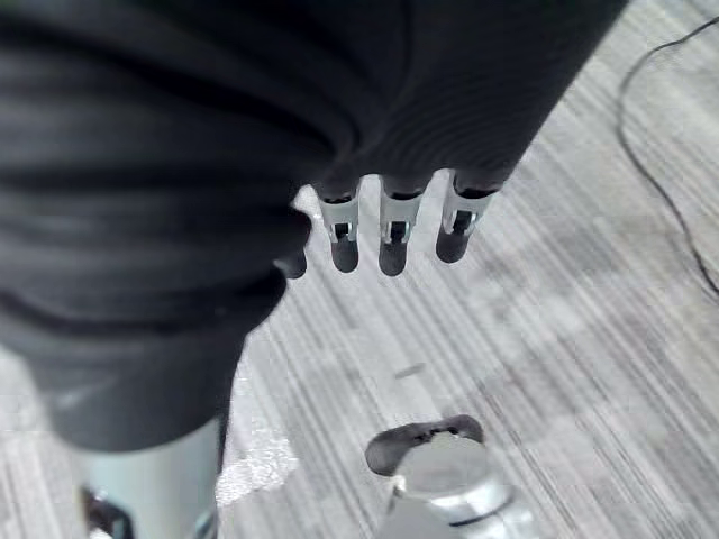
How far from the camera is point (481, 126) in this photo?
0.087 m

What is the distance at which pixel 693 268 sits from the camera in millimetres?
561

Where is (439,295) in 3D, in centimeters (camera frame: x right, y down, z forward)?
(17.0, 1.4, 61.5)

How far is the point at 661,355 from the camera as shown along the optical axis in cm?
54.7

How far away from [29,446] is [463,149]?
0.908 m

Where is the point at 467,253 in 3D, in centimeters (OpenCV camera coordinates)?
(21.9, -6.0, 61.7)

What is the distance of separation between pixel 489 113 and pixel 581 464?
0.645 m

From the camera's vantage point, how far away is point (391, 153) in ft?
0.322

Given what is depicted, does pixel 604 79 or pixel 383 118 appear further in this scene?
pixel 604 79

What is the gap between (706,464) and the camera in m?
0.507

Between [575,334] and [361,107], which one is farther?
[575,334]

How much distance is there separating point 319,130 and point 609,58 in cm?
86.3

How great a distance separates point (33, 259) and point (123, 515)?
0.116 meters

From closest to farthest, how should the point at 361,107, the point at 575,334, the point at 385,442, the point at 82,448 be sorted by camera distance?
1. the point at 361,107
2. the point at 82,448
3. the point at 385,442
4. the point at 575,334

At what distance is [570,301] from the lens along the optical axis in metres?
0.582

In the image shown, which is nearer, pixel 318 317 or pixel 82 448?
pixel 82 448

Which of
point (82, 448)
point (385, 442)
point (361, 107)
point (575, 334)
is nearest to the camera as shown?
point (361, 107)

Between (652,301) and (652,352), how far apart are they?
8.0 cm

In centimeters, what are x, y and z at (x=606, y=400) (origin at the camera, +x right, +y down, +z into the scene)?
(40.8, 17.3, 54.9)

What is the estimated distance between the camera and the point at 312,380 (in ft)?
2.071

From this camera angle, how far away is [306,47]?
5.3 cm

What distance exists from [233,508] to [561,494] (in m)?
0.531

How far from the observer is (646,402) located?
539 mm
